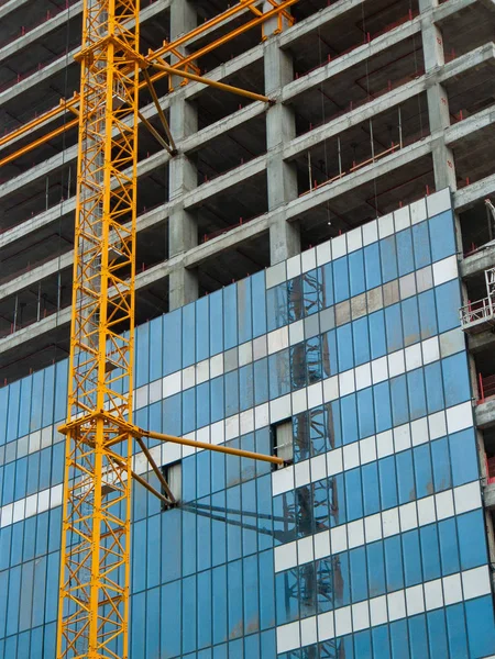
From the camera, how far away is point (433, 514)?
3113 inches

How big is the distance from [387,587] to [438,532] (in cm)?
378

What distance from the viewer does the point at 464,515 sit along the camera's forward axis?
7781cm

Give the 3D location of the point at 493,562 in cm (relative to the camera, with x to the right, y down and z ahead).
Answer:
(1184, 1125, 7619)

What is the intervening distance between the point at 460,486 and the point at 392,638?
324 inches

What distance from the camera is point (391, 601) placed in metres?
78.6

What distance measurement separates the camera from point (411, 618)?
77438 mm

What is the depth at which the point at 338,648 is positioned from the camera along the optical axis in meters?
79.9

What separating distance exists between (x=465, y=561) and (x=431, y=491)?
174 inches

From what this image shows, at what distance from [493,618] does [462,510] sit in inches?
234

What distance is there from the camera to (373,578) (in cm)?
7981

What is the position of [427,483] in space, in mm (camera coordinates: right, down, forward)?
(9078, 7801, 79875)

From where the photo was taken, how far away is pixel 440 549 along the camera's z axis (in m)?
78.0

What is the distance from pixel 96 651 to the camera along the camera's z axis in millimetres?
78812

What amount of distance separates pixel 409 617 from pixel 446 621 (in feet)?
7.18

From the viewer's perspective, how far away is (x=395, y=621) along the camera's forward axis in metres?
78.0

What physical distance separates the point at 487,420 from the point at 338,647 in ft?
45.1

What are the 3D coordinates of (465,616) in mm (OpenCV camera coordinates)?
(10409, 13712, 75438)
